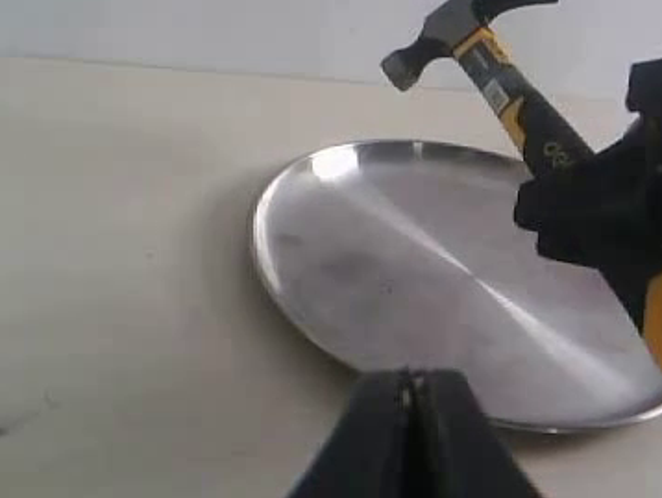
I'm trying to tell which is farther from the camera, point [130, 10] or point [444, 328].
I'd go with point [130, 10].

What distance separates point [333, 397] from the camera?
Looks like 41.4 centimeters.

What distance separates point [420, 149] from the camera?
59.4 centimeters from the camera.

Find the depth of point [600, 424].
It's 40.5 centimeters away.

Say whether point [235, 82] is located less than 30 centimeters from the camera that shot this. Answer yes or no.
No

